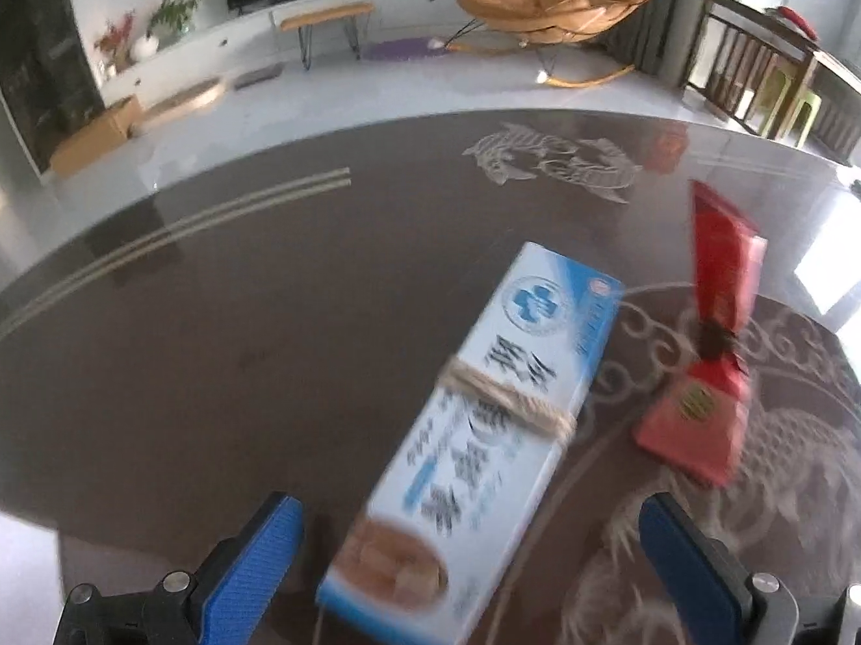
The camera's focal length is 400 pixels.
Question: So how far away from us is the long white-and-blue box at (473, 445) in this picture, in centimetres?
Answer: roughly 11.4 centimetres

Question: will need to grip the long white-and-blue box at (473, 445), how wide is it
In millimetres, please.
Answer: roughly 43 millimetres

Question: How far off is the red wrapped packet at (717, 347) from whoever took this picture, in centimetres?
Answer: roughly 13.1 centimetres

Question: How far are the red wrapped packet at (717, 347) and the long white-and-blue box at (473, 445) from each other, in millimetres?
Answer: roughly 99 millimetres

